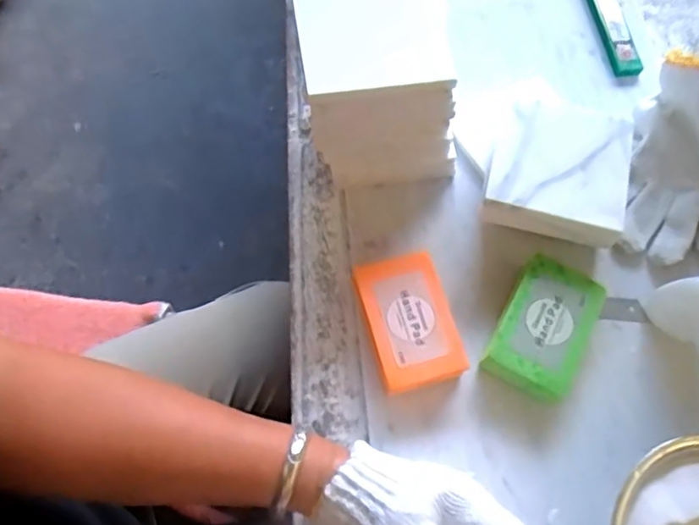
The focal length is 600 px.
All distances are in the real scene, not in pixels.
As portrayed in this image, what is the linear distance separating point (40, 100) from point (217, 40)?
0.499m

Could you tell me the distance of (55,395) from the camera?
325 millimetres

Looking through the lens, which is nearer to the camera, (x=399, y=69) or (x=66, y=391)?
(x=66, y=391)

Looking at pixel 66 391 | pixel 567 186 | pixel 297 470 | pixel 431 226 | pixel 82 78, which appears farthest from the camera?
pixel 82 78

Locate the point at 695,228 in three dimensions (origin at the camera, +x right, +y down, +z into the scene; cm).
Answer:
(27.6, -2.7, 47.8)

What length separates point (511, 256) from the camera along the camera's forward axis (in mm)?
477

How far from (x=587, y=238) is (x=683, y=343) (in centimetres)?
10.6

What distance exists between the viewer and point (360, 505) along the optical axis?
1.135ft

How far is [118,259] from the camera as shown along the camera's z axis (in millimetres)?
1364

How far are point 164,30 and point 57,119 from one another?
401 mm

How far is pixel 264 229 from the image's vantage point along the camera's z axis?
1.400 metres

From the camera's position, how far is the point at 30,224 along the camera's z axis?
4.678 ft

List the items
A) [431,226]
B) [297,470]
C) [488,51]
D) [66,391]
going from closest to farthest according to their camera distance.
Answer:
[66,391], [297,470], [431,226], [488,51]

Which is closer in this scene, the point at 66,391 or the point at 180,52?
the point at 66,391

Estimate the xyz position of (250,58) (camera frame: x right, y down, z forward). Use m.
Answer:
(-0.276, -0.567, 1.662)

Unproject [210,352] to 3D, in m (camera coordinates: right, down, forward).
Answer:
(-0.134, 0.087, 0.579)

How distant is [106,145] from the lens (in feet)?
5.088

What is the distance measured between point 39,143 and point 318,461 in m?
1.463

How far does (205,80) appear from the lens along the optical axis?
1.645m

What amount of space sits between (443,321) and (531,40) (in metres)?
0.316

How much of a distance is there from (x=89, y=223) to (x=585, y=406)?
128.9 cm

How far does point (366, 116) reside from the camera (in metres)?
0.432

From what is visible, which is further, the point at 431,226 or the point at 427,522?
the point at 431,226
